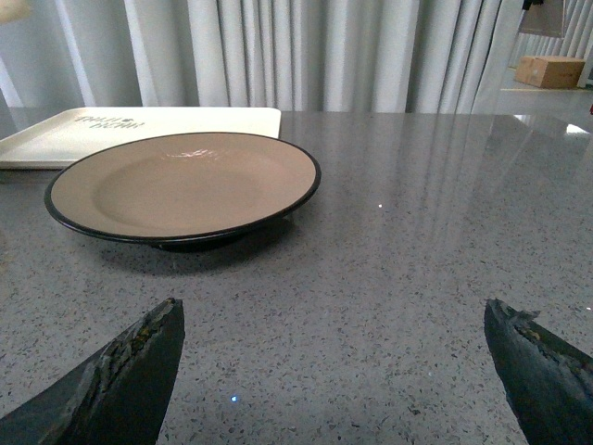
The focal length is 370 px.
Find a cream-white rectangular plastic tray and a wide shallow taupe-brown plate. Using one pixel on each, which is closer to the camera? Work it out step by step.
Cream-white rectangular plastic tray: at (77, 133), depth ≈ 56.2 cm
Wide shallow taupe-brown plate: at (195, 187), depth ≈ 36.2 cm
Depths: 36.2 < 56.2
Answer: wide shallow taupe-brown plate
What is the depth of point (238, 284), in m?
0.27
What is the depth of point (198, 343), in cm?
21.8
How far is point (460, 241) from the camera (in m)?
0.32
